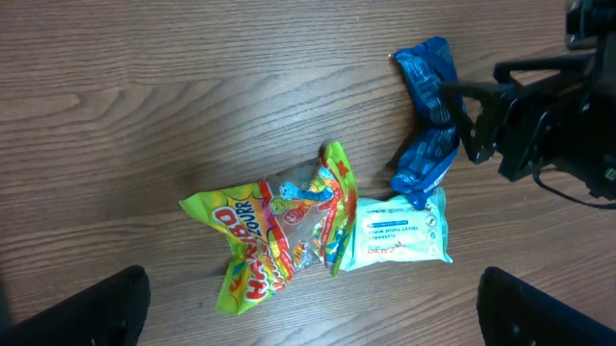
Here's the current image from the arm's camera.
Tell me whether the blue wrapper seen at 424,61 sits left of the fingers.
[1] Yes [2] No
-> [2] No
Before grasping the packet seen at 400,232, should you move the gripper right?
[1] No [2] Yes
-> [2] Yes
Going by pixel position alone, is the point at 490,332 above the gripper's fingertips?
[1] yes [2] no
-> [2] no
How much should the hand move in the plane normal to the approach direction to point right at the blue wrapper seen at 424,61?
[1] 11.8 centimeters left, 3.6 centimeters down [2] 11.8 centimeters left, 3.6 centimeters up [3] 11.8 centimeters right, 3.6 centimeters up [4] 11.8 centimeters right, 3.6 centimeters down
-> [3] 11.8 centimeters right, 3.6 centimeters up
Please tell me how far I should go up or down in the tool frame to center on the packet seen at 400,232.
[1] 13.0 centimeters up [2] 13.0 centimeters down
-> [2] 13.0 centimeters down
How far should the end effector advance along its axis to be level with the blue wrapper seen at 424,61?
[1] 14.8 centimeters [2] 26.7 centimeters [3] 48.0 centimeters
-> [2] 26.7 centimeters
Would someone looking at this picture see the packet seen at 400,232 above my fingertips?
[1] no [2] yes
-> [2] yes
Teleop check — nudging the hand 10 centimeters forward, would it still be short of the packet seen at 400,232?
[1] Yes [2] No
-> [1] Yes
